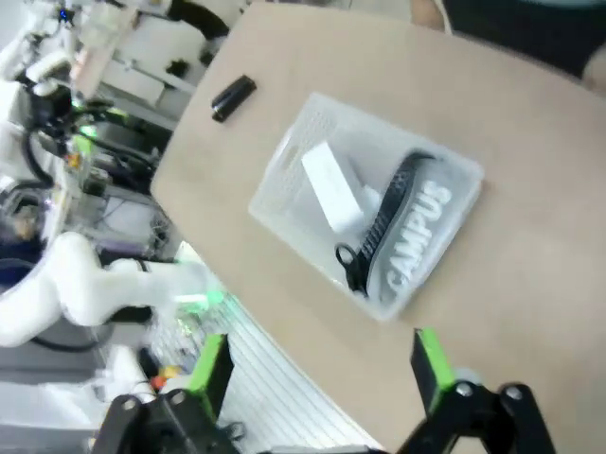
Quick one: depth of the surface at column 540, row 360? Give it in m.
0.324m

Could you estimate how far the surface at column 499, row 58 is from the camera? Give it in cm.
39.8cm

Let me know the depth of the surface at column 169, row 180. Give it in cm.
83.4cm

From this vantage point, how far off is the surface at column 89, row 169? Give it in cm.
177.4cm

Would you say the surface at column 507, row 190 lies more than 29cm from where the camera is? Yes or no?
yes

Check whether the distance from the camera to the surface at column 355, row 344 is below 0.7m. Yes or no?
yes

